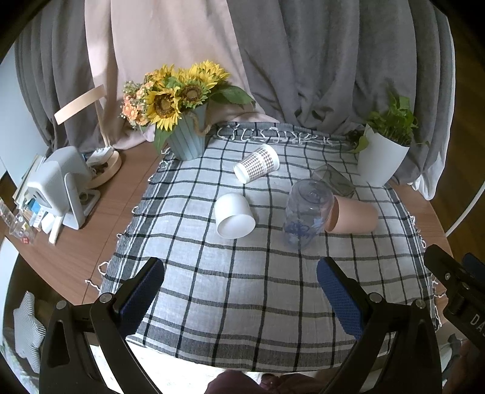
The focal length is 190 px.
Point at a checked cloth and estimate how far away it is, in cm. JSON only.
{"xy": [246, 302], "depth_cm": 26.4}
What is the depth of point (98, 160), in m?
0.474
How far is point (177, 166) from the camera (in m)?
0.500
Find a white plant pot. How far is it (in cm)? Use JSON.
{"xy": [379, 160], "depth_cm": 37.4}
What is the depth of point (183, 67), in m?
0.420
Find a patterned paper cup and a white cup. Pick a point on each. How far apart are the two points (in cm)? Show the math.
Patterned paper cup: pixel (263, 160), depth ≈ 41.5 cm
White cup: pixel (235, 220), depth ≈ 31.6 cm
Gap in the image plane ≈ 14.2 cm
Depth gap = 41.5 - 31.6 = 9.9 cm
Straight-line distance = √(gap in the image plane² + depth gap²) = √(14.2² + 9.9²) = 17.3 cm
